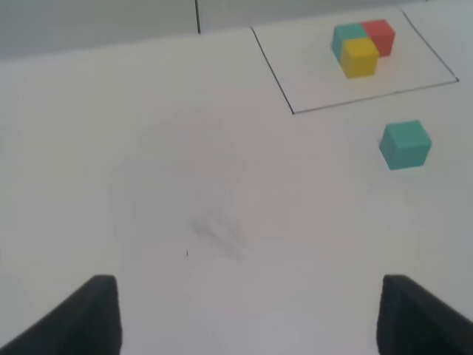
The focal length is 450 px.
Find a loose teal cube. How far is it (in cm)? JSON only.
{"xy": [406, 144], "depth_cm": 51.8}
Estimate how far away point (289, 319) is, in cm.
42.4
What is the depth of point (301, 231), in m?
0.488
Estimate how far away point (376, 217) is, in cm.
49.9
